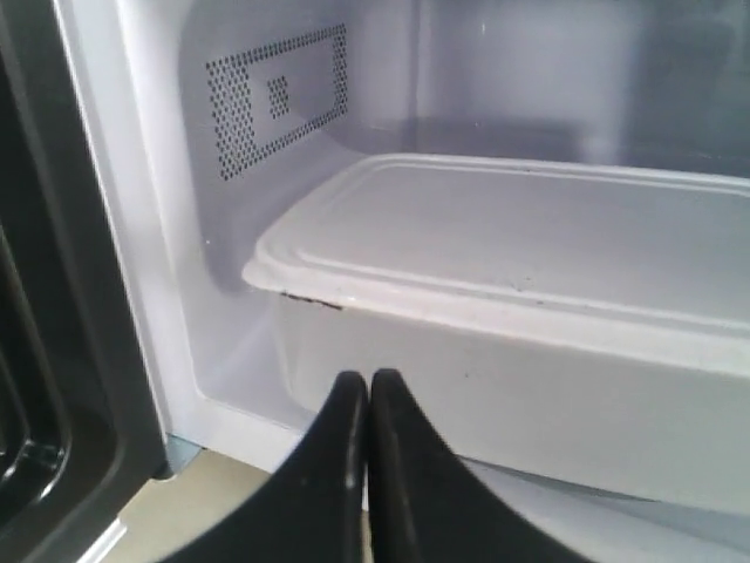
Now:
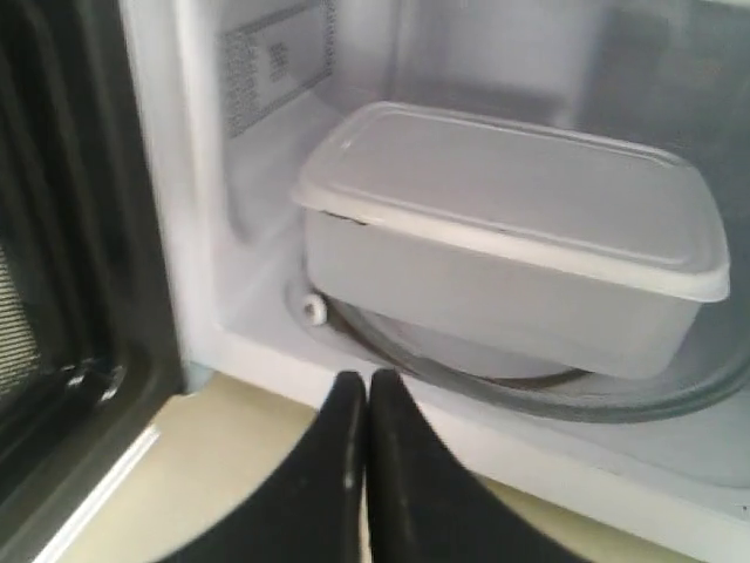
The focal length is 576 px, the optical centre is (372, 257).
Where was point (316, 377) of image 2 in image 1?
hidden
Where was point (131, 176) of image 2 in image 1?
[69, 219]
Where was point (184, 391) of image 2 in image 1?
[161, 474]
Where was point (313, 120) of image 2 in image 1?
[325, 161]
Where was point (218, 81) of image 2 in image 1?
[179, 107]
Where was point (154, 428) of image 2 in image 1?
[118, 523]
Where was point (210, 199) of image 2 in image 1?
[177, 246]
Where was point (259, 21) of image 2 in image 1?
[250, 52]
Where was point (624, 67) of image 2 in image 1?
[676, 86]
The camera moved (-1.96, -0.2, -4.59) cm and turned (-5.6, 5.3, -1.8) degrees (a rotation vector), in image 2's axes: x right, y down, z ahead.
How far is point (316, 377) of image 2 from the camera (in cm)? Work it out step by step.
Same point in image 1: hidden, so can't triangulate
Depth: about 27.5 cm
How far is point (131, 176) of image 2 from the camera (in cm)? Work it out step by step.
Same point in image 1: (69, 219)
Lens distortion: small
Corrected for the turn = (69, 219) rotated by (5.6, -5.3, 1.8) degrees = (-5, 147)
Shift in x = -5 - 131 = -136 px
Pixels from centre = -5 - 372 = -377 px
Depth = (focal length * move right - pixels from centre * move ahead) / shift = (576 * (-1.96) - (-377) * (-4.59)) / (-136) = (-1128.96 - 1730.43) / (-136) = -2859.39 / (-136) = 21.0 cm
